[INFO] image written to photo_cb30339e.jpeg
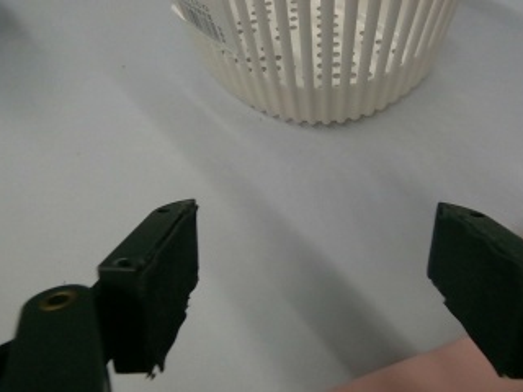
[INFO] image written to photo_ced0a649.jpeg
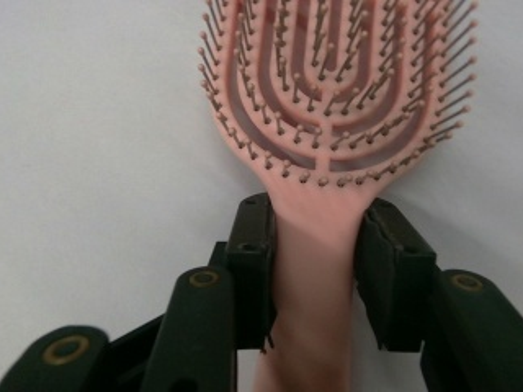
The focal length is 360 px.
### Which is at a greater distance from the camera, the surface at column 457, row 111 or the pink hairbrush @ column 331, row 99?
surface at column 457, row 111

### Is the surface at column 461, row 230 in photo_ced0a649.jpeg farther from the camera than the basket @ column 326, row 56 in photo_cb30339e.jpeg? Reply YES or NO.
NO.

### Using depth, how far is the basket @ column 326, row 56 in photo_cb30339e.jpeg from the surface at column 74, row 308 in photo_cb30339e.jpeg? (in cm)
12.1

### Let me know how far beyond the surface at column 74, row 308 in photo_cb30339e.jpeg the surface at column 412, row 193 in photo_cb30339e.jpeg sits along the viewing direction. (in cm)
9.8

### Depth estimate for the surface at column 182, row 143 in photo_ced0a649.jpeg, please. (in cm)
11.4

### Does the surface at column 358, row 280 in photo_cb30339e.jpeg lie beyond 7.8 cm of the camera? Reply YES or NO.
YES.

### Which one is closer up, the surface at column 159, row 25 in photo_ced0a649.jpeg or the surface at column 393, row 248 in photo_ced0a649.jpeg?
surface at column 393, row 248 in photo_ced0a649.jpeg

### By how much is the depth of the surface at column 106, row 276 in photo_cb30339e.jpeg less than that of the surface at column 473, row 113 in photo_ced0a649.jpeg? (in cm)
4.1

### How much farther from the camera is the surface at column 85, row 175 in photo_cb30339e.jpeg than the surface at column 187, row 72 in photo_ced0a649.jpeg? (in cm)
8.2

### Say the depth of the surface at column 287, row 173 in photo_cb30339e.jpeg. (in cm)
17.6

